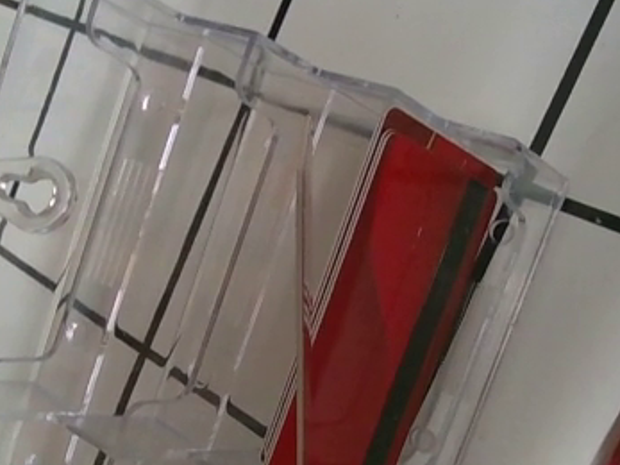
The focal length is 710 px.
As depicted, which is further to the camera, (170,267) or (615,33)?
(170,267)

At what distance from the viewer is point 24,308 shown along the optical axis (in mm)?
289

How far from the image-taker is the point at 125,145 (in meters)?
0.273

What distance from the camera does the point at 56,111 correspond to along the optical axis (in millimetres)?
297

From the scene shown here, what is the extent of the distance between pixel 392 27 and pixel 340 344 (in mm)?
110

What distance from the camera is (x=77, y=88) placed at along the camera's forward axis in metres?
0.292

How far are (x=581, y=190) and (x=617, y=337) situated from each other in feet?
0.129

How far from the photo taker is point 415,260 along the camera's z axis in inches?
6.88

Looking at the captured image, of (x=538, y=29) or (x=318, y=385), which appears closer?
(x=318, y=385)

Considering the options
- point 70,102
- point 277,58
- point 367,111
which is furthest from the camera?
point 70,102

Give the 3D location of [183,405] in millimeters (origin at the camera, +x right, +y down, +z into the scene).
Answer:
(-44, 60, 240)

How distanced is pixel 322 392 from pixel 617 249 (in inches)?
3.32

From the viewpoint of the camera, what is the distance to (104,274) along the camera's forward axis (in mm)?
269

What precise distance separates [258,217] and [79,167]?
9.1 cm

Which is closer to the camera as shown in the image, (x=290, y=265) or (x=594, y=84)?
(x=594, y=84)

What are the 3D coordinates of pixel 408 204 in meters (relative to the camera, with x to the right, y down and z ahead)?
(0.023, -0.006, 0.167)

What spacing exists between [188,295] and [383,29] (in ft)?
0.358

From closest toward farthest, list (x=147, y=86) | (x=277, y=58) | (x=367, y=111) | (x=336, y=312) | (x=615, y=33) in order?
(x=336, y=312) → (x=615, y=33) → (x=367, y=111) → (x=277, y=58) → (x=147, y=86)

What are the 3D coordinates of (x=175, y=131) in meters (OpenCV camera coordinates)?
(-0.049, -0.036, 0.262)

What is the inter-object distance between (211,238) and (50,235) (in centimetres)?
8.3

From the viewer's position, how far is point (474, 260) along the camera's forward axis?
0.194m

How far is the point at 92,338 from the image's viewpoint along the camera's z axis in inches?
10.51

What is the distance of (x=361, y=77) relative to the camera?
227mm
